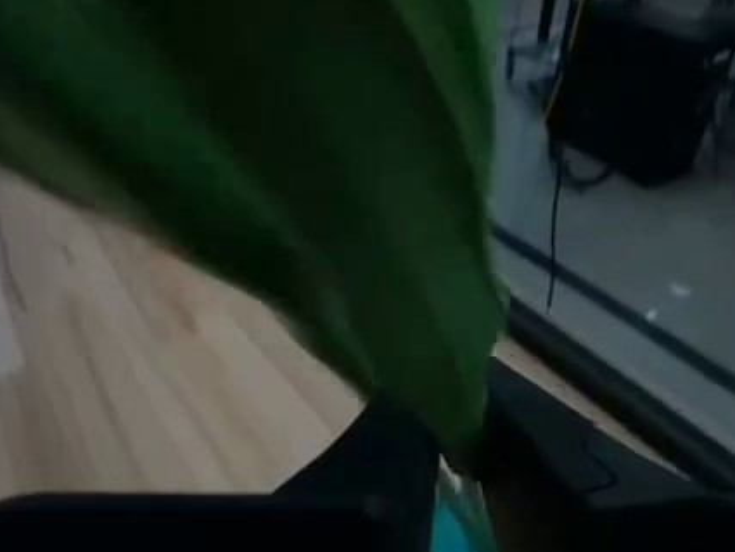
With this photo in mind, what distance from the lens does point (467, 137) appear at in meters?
0.062

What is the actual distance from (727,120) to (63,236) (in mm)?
2934

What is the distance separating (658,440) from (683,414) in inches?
0.82

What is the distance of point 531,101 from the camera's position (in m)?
2.754

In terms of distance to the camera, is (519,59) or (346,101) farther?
(519,59)

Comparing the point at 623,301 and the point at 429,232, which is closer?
the point at 429,232

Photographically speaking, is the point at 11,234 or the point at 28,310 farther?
the point at 11,234

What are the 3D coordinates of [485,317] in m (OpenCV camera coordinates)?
(0.016, 0.006, 0.075)

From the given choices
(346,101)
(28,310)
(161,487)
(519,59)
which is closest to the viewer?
(346,101)

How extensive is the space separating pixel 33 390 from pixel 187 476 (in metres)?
0.117

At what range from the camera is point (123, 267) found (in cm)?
42.5

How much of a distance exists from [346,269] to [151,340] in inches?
13.08

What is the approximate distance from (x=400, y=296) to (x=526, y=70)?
10.641ft

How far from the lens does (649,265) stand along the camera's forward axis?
1.760 m

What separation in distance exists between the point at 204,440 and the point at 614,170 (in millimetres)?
2220

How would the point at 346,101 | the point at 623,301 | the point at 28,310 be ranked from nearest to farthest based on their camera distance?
the point at 346,101 < the point at 28,310 < the point at 623,301

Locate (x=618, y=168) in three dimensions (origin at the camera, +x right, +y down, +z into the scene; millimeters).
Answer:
(996, -425, 2162)

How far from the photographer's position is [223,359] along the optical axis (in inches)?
13.88

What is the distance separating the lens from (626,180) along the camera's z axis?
85.04 inches

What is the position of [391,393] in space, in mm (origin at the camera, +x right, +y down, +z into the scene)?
(3, 16, 76)

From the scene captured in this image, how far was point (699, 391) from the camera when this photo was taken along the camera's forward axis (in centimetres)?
136.7

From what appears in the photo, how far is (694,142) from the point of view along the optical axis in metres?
2.044

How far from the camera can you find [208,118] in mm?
56
